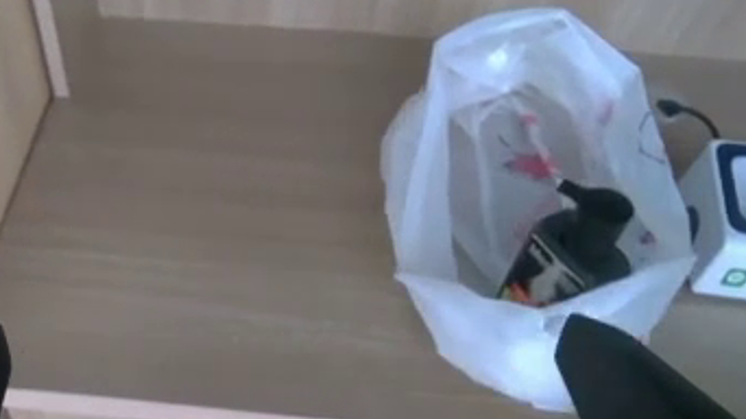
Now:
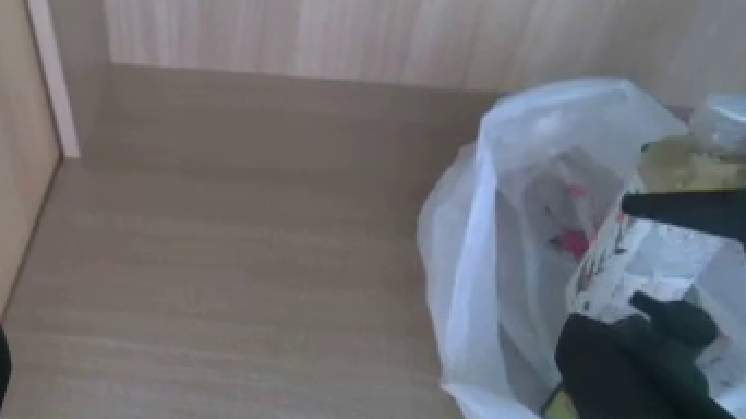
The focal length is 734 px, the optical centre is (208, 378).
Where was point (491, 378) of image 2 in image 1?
[442, 272]
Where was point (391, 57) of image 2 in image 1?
[360, 6]
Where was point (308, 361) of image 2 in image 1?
[279, 271]
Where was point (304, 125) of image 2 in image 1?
[278, 69]
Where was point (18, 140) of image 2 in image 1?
[11, 71]
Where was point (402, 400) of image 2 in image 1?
[364, 303]
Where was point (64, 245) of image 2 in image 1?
[54, 173]
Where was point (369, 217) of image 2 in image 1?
[338, 148]
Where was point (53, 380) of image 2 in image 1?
[44, 288]
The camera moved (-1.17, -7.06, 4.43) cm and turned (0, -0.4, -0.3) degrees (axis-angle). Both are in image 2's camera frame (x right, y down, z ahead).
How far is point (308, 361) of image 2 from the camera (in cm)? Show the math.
In image 1: (279, 271)
Lens distortion: small
Corrected for the turn = (279, 271) rotated by (0, 0.4, 0.3) degrees = (285, 271)
Shift in y = 271 - 361 = -90 px
Pixels from centre = 271 - 378 = -107 px
Depth = (focal length * move down - pixels from centre * move ahead) / shift = (734 * (-7.06) - (-107) * 4.43) / (-90) = (-5182.04 - (-474.01)) / (-90) = -4708.03 / (-90) = 52.3 cm
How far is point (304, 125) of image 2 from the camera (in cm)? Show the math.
In image 1: (278, 69)
Lens distortion: small
Corrected for the turn = (278, 69) rotated by (0, 0.4, 0.3) degrees = (285, 69)
Shift in y = 69 - 125 = -56 px
Pixels from centre = 69 - 378 = -309 px
Depth = (focal length * move down - pixels from centre * move ahead) / shift = (734 * (-7.06) - (-309) * 4.43) / (-56) = (-5182.04 - (-1368.87)) / (-56) = -3813.17 / (-56) = 68.1 cm
